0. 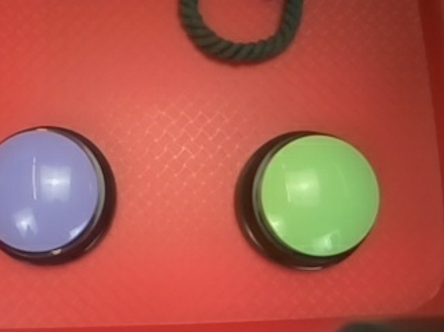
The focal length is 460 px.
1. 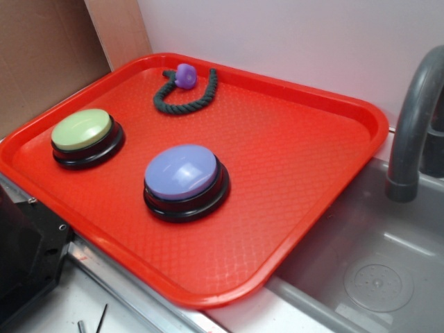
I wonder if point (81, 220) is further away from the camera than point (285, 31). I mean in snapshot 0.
nope
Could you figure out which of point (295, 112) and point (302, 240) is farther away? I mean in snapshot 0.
That's point (295, 112).
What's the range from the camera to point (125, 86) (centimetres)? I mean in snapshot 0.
About 30.8 cm.
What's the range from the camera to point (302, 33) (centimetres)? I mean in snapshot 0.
The depth is 33.5 cm.
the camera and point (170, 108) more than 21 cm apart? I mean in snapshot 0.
yep
